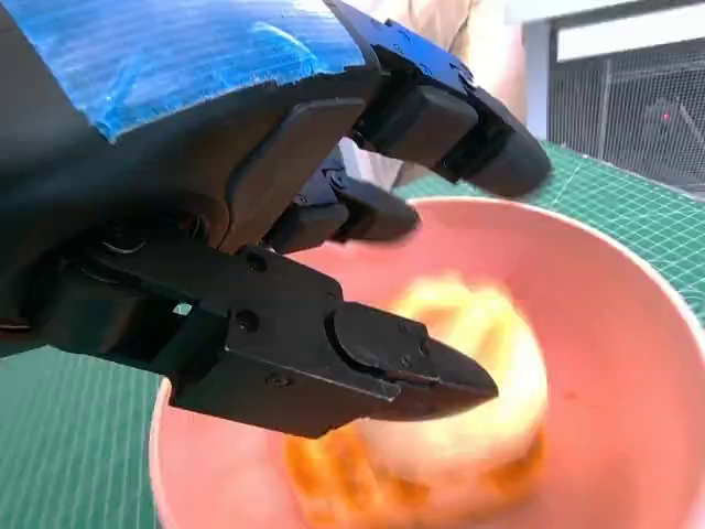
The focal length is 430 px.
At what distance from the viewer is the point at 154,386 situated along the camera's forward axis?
1.057ft

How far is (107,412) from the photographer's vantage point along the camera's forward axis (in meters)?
0.313

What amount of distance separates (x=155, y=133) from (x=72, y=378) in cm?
37.8

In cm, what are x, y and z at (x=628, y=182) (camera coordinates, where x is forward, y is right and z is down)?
(36.9, 23.9, -7.3)

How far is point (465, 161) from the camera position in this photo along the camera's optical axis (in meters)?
0.128

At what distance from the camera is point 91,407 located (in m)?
0.321

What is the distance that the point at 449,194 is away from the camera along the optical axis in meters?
0.430

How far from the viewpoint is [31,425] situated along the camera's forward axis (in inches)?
12.63

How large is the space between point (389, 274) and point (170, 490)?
143mm

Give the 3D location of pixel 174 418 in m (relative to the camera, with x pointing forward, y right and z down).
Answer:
(0.163, -0.067, 0.057)

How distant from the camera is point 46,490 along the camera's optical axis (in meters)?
0.270

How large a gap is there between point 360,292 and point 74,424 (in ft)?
0.791

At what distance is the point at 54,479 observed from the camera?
27.5 centimetres

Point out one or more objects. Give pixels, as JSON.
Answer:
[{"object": "bread", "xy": [516, 380]}]
